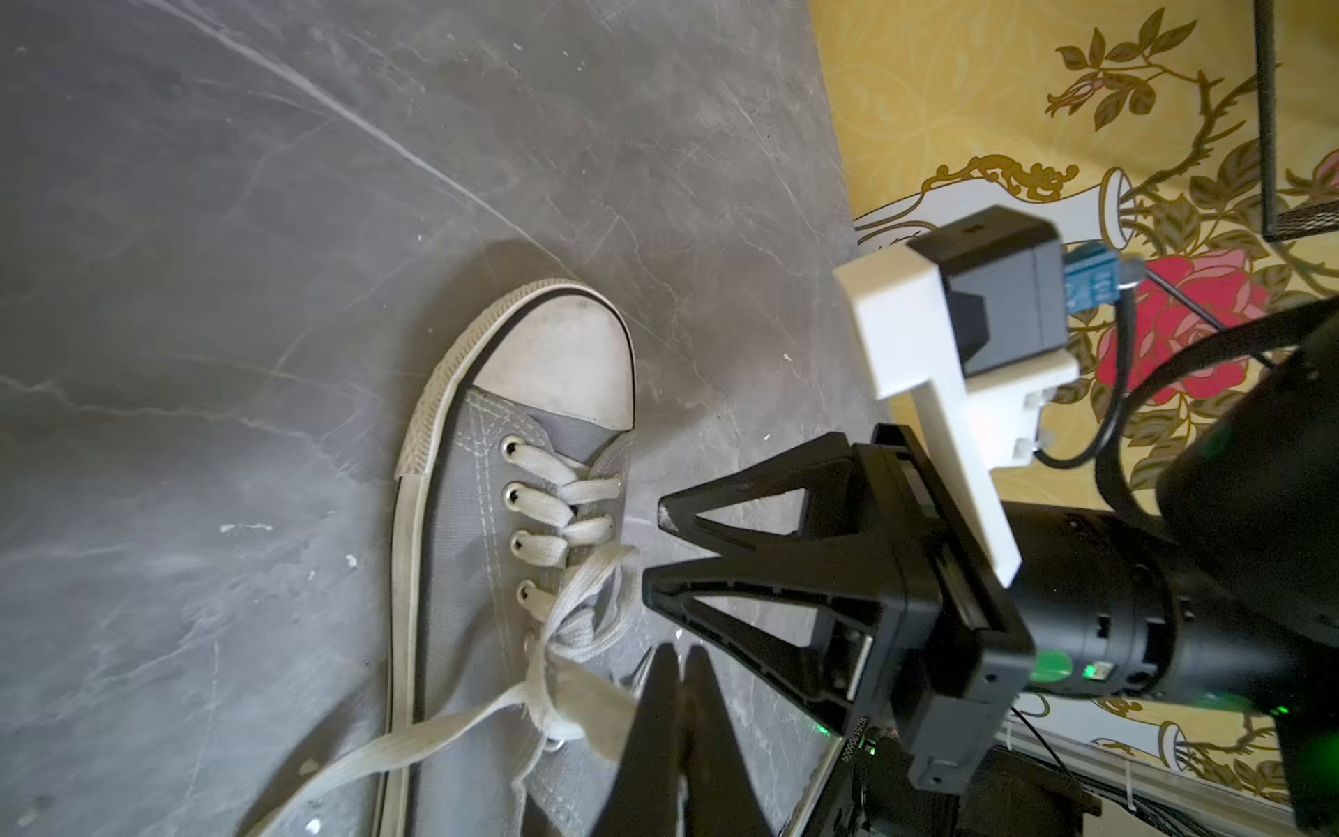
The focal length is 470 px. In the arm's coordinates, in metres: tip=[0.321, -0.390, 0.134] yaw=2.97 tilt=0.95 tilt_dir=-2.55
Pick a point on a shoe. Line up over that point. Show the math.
Shoe: pixel (513, 579)
Where the gripper would land: (475, 587)
Gap right in the picture ~ 0.012 m
Gap up in the picture ~ 0.001 m
Picture right, in the arm's axes = (cos(yaw), sin(yaw)) = (cos(2.97), sin(2.97)) = (-0.985, 0.171)
Picture up, in the arm's axes = (-sin(yaw), cos(yaw)) = (-0.171, -0.985)
Move = gap right * picture right + gap up * picture up = 0.012 * (-0.985, 0.171) + 0.001 * (-0.171, -0.985) = (-0.012, 0.001) m
New position = tip + move = (0.321, -0.390) + (-0.012, 0.001) = (0.309, -0.389) m
Length of the move = sqrt((-0.012)**2 + 0.001**2) = 0.012 m
Already lined up (within 0.02 m)? 0.012 < 0.02, so yes
